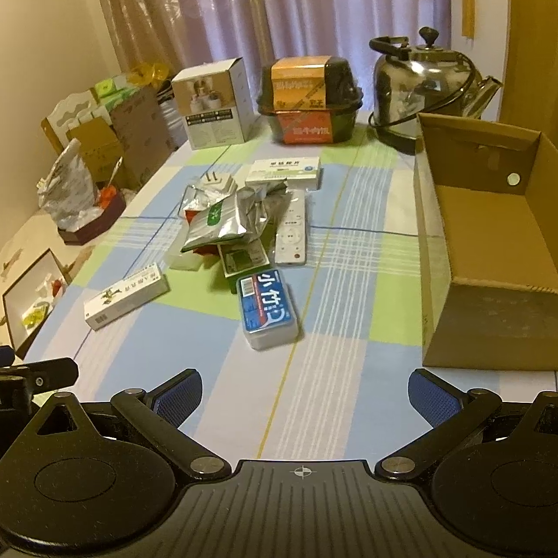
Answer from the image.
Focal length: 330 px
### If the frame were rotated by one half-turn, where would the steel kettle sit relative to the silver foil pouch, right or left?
left

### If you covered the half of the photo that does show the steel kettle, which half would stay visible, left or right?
left

